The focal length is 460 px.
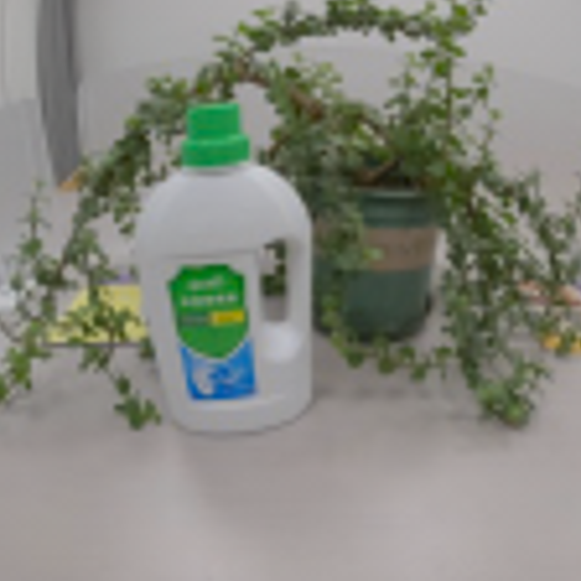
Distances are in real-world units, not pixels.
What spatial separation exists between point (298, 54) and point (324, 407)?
0.411 meters

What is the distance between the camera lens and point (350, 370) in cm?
43.7

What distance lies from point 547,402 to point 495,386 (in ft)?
0.270

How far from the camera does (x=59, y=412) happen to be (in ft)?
1.298

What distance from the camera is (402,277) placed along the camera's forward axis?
1.405ft

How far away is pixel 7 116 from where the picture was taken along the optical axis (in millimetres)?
586

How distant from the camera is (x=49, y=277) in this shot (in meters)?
0.391

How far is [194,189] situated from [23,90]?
2087 mm

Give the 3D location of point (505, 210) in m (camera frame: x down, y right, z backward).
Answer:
(-0.095, 0.224, -0.442)

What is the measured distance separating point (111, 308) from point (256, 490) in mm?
196

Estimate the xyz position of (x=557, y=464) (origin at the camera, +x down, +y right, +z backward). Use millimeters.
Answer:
(138, 227, -316)

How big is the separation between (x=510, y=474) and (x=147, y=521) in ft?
0.940

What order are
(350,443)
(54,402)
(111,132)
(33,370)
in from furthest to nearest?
(111,132), (33,370), (54,402), (350,443)

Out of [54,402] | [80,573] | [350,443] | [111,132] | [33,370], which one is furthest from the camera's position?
[111,132]

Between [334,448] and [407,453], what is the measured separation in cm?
6.0

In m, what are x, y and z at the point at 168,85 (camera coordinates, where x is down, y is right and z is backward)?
(-0.213, -0.123, -0.413)

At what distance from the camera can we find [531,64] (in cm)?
164.3

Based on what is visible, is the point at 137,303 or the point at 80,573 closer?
the point at 80,573

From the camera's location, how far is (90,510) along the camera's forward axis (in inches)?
11.57

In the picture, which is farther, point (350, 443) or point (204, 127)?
point (350, 443)

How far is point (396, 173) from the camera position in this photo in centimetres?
41.2

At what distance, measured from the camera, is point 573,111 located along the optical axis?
491mm

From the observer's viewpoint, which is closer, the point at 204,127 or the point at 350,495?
the point at 204,127
